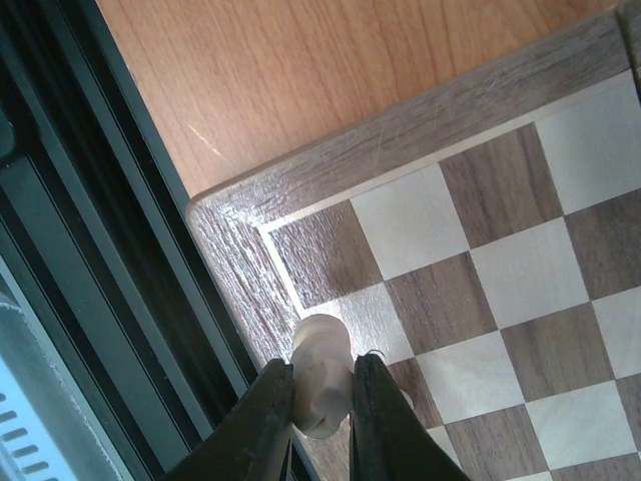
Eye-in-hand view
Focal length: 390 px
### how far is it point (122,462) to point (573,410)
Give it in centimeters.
Estimated: 21.2 cm.

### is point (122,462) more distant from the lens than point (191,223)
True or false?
true

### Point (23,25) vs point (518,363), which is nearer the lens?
That's point (518,363).

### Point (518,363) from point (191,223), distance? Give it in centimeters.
approx 12.4 cm

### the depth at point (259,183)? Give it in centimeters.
It's roughly 13.2 cm from the lens.

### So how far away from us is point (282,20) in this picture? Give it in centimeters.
About 14.1 cm from the camera.

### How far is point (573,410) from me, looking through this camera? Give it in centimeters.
Looks like 13.7 cm.

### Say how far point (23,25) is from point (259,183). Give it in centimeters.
The distance is about 13.4 cm.

